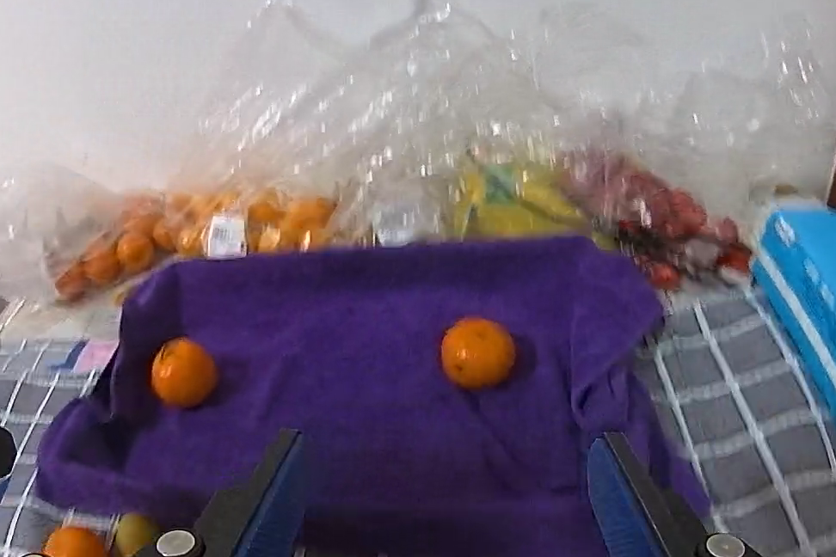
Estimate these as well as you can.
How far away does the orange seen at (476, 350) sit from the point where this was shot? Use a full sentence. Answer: The orange seen at (476, 350) has a depth from the camera of 0.296 metres.
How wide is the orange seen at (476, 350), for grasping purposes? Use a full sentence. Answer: The breadth of the orange seen at (476, 350) is about 0.043 metres.
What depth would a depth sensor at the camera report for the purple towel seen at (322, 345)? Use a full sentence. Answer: The photo places the purple towel seen at (322, 345) at a depth of 0.351 metres.
